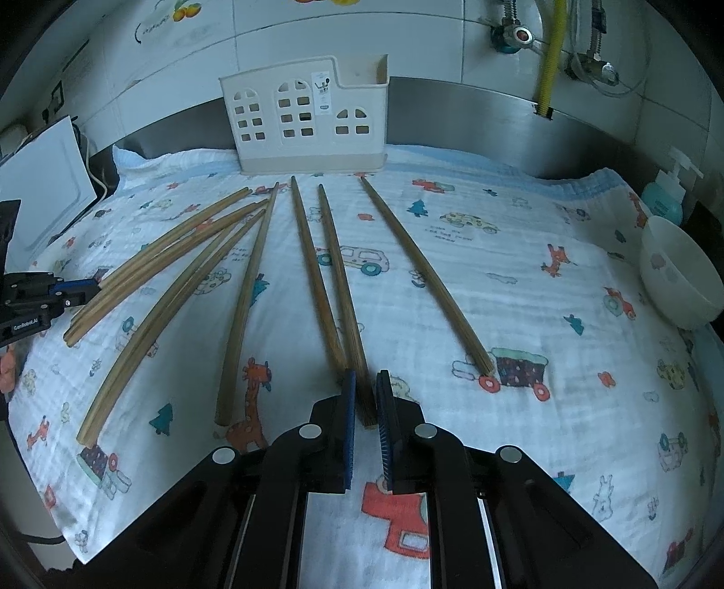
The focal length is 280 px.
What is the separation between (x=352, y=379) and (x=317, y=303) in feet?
0.204

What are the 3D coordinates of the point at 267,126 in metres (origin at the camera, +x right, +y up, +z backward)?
(-0.108, 0.209, -0.258)

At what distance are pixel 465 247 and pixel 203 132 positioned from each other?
45.5 centimetres

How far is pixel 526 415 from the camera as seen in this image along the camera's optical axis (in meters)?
0.112

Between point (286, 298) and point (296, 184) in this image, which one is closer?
point (286, 298)

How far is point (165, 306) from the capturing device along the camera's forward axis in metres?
0.164

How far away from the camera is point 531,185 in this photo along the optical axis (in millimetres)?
287

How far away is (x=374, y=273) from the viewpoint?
18.0 cm

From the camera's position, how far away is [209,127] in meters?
0.342

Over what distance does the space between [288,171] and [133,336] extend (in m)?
0.253

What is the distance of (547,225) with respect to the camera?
222mm

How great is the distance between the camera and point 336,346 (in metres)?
0.142

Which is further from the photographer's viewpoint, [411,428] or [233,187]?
[233,187]

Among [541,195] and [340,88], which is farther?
[541,195]

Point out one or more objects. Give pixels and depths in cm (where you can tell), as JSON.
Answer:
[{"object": "teal soap pump bottle", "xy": [663, 199]}, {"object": "single chopstick", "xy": [434, 278], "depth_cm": 17.1}, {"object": "white muslin cloth", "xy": [520, 253], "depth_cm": 19.2}, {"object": "white bowl", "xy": [679, 281]}]

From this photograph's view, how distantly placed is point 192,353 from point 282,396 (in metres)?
0.065

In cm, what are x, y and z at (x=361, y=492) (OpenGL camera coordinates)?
(0.0, -7.5, -9.6)

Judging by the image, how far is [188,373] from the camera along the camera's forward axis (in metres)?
0.132
